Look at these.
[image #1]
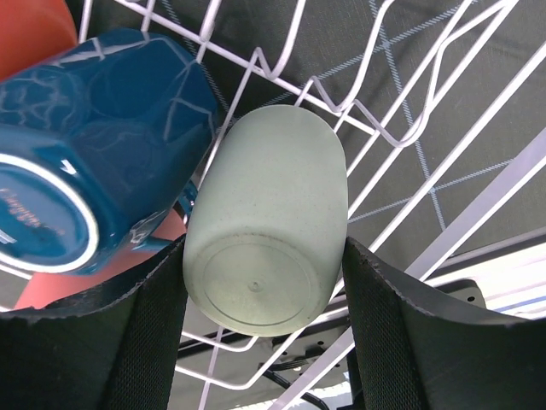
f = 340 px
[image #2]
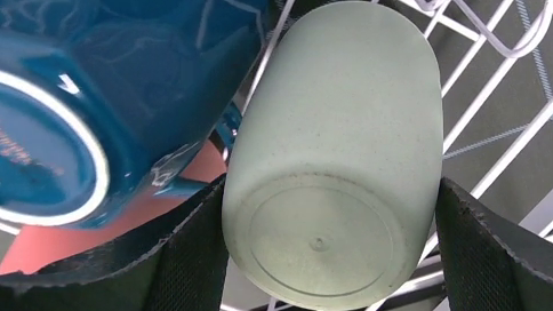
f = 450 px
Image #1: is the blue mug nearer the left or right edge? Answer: left
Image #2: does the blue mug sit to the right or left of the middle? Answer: left
